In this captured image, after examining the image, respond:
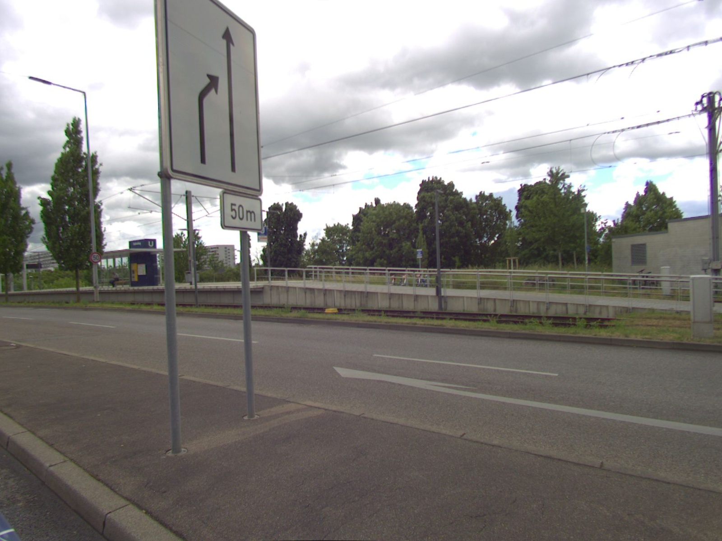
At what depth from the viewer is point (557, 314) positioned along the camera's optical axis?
52.7 feet

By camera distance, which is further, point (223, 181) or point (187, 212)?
point (187, 212)

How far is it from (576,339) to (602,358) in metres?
1.79

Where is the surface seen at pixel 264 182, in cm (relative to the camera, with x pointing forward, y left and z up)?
(425, 93, 82)

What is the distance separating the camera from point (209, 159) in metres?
3.64

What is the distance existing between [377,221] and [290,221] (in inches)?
658

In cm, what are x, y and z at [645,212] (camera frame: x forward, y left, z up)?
(4478, -2674, 536)

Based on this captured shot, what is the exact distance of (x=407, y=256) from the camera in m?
43.5

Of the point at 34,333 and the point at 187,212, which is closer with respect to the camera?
the point at 34,333

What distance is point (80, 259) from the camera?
78.7ft

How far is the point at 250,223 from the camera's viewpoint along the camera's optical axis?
4163 mm

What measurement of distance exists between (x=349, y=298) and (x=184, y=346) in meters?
11.7

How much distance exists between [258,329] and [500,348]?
20.9ft

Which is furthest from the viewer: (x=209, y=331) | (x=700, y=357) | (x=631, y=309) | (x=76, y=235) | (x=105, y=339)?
(x=76, y=235)

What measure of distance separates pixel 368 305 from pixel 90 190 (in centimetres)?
1757

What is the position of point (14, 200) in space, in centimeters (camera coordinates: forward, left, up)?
(3085, 2518, 492)

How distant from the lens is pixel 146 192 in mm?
27812

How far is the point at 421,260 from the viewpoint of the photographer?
129ft

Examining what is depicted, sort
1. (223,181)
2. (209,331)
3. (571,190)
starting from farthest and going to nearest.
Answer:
(571,190) > (209,331) > (223,181)

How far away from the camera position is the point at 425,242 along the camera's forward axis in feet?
147

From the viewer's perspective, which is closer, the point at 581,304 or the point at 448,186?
the point at 581,304

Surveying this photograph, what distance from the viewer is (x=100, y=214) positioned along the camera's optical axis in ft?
84.9

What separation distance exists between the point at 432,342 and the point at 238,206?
21.0 feet
